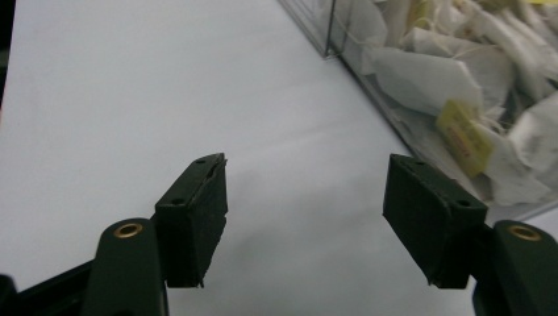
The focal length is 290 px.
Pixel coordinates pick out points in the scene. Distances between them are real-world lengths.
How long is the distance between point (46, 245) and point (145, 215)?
0.138ft

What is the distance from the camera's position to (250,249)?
120mm

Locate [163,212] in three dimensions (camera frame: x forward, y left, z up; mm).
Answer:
(68, 27, -13)

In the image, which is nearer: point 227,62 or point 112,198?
point 112,198

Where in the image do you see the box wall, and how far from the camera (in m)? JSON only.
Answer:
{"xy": [367, 79], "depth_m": 0.162}

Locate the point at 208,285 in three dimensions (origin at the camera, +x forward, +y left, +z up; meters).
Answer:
(0.112, 0.028, -0.050)

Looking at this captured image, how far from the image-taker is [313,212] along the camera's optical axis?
128 mm

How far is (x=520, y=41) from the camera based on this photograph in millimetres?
96

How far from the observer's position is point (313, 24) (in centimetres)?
19.5

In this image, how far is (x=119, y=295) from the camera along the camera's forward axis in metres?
0.049

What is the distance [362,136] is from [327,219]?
2.01 inches

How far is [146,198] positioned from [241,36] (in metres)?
0.127

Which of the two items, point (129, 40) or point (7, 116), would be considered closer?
point (7, 116)

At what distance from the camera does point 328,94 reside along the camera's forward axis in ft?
0.550

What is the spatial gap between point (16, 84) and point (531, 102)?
261 mm

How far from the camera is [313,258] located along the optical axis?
0.385ft

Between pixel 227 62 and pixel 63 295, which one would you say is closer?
pixel 63 295

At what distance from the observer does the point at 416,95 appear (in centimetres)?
12.4
